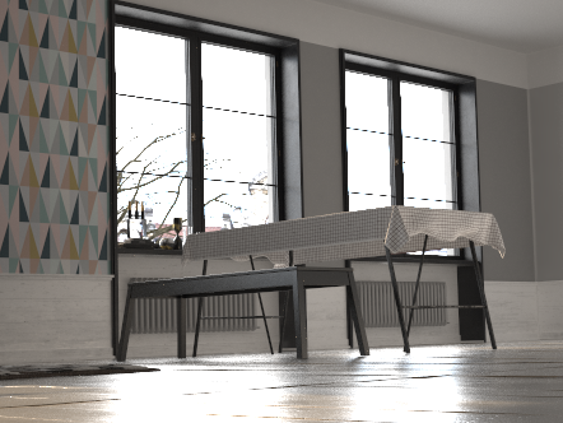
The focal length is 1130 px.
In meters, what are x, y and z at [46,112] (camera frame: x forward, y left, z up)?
(8.08, 1.62, 0.68)

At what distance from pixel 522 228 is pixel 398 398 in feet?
32.1

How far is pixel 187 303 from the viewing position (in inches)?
351

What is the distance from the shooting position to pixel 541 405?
4.98ft

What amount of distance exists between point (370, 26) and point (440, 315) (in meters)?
2.81

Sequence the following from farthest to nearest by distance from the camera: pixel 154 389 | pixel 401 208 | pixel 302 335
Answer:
pixel 401 208
pixel 302 335
pixel 154 389

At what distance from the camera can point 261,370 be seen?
3794mm

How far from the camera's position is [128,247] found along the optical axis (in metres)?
8.40

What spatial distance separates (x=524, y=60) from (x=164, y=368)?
804 centimetres

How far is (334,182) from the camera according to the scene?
32.0 feet

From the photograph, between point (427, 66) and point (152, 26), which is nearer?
point (152, 26)

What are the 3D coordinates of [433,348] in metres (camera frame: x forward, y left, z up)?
(7.63, -1.04, -0.94)

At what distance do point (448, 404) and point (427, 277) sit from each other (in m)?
9.28

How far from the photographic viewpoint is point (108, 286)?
27.0 feet

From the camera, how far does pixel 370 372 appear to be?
3.15 m

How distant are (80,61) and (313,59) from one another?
2263mm

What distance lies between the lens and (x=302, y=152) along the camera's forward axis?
31.3ft

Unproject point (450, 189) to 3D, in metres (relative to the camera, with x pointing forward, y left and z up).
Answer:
(11.27, -1.70, 0.23)

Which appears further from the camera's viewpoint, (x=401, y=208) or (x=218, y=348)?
(x=218, y=348)

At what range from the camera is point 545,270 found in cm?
1137

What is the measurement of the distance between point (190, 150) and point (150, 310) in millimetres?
1316

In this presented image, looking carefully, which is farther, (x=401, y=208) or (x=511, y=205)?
(x=511, y=205)

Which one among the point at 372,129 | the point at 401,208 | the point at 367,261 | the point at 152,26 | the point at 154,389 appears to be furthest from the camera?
the point at 372,129
